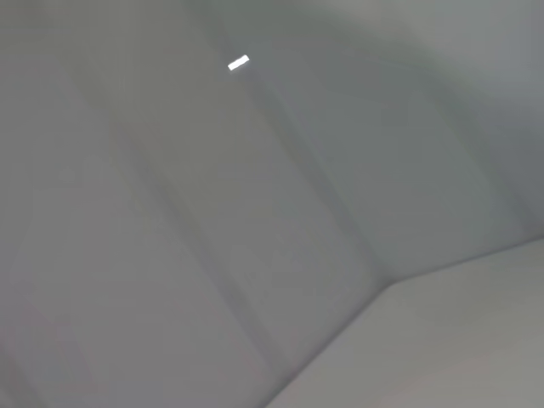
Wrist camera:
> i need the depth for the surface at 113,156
Its depth is about 34 in.
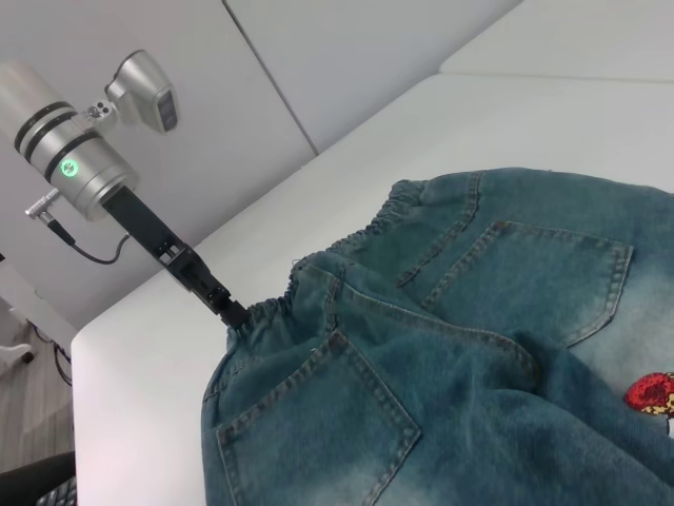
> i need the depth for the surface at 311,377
Its depth is about 18 in.
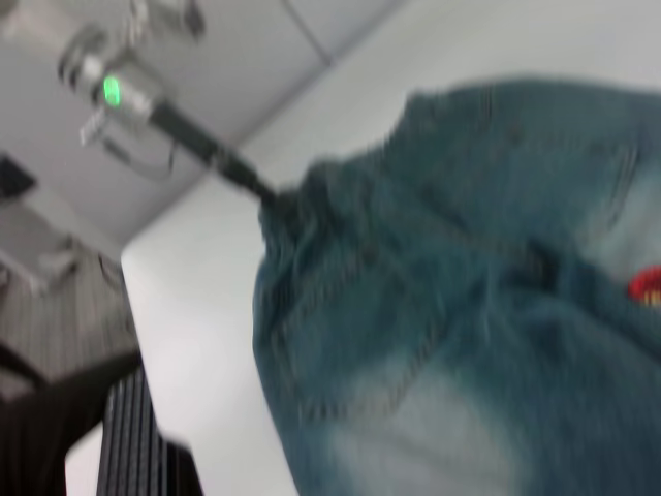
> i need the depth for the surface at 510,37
Its depth is about 25 in.
